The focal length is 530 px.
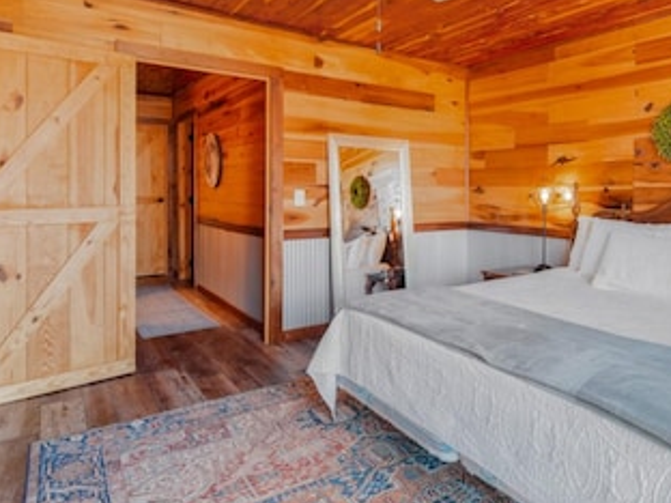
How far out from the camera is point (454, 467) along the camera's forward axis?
2.59 metres

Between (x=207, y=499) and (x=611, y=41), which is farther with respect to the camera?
(x=611, y=41)

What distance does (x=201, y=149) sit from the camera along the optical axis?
680 centimetres

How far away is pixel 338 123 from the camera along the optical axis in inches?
187

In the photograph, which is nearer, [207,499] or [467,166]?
[207,499]

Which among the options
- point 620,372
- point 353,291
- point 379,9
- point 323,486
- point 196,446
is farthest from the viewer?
point 353,291

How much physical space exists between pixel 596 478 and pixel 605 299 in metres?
1.48

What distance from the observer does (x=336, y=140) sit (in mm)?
4721

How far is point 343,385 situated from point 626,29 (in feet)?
10.8

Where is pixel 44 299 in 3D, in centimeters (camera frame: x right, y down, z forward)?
(-173, 25, 394)

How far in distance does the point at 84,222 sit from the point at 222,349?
1407 millimetres

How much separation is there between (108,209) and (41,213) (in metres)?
0.36

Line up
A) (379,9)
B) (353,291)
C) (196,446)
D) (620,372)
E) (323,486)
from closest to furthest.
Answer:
1. (620,372)
2. (323,486)
3. (196,446)
4. (379,9)
5. (353,291)

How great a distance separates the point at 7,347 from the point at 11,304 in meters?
0.25

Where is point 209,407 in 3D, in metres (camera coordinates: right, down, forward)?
(-0.66, 0.88, 3.54)

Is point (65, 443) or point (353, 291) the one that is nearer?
point (65, 443)

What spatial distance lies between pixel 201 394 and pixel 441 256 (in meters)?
2.61

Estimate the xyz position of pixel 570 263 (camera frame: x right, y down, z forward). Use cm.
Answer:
(174, 9, 365)

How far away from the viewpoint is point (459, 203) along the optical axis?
5419 millimetres

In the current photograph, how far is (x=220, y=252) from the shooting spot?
623 centimetres

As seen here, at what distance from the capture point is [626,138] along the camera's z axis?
12.0ft

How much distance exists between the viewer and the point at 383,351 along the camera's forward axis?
8.75ft

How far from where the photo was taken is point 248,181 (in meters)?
5.41
